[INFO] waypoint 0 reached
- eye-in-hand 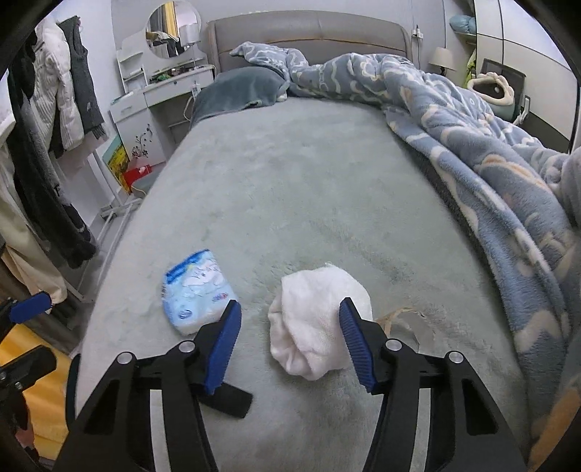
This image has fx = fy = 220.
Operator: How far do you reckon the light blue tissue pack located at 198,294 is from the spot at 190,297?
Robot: Best guess: 8 mm.
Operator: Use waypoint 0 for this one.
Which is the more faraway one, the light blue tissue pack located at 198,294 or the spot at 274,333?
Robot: The light blue tissue pack located at 198,294 is further away.
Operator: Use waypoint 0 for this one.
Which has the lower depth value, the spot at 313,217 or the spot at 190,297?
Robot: The nearer one is the spot at 190,297.
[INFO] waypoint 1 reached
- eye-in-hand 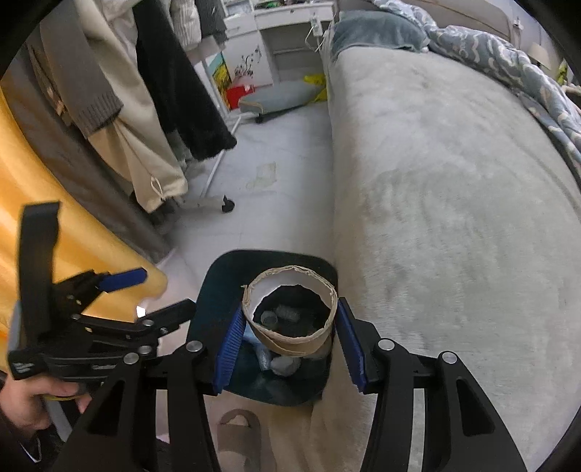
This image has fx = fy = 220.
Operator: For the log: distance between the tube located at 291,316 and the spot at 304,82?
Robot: They're about 1385 mm apart.
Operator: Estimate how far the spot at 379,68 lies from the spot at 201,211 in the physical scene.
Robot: Estimated: 778 mm.
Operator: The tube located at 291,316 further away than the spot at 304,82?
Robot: no
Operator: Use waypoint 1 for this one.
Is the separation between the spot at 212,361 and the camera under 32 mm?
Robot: no
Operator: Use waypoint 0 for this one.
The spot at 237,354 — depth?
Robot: It's roughly 147 mm from the lens.
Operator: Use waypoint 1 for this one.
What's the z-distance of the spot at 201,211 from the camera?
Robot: Roughly 831 mm.
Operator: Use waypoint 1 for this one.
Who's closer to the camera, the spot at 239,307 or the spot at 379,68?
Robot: The spot at 239,307, by the look of it.
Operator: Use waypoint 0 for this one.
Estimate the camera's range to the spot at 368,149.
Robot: Roughly 368 mm from the viewpoint.
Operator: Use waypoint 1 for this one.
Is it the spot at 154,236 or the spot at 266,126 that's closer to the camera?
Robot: The spot at 154,236 is closer.
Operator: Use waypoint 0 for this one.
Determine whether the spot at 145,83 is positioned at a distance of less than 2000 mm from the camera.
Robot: yes
